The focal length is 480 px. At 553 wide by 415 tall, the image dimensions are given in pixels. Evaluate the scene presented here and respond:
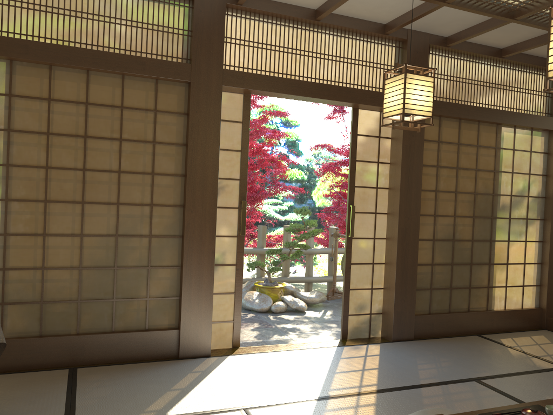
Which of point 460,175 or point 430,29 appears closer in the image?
point 430,29

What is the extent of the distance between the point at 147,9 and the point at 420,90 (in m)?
2.24

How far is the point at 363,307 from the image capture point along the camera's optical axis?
472 centimetres

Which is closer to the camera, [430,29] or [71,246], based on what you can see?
[71,246]

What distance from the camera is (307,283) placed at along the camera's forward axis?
7362mm

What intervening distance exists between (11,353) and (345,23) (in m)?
3.81

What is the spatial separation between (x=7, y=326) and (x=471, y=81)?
4.77 metres

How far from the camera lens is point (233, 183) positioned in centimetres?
418

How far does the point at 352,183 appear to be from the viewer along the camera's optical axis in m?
4.61

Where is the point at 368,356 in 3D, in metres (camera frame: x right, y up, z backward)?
(0.79, -1.28, -4.12)

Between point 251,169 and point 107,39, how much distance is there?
445 cm

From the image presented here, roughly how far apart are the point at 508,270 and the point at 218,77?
12.3 ft

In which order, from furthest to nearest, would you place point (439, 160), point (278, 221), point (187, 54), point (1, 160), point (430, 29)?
point (278, 221) > point (439, 160) > point (430, 29) > point (187, 54) > point (1, 160)

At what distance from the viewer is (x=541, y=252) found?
5.44m

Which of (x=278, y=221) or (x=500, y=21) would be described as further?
(x=278, y=221)

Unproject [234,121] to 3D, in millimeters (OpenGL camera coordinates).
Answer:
(-368, 743, -4156)

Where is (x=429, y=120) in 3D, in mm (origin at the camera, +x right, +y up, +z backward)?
(1528, 868, -4797)

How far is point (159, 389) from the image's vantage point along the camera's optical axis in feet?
10.6

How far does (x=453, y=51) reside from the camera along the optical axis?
4.86 m

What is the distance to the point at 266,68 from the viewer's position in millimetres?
4140

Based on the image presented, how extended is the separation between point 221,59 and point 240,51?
24 centimetres

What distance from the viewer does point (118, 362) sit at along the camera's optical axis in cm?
372

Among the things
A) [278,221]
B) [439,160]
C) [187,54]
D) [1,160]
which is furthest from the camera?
[278,221]
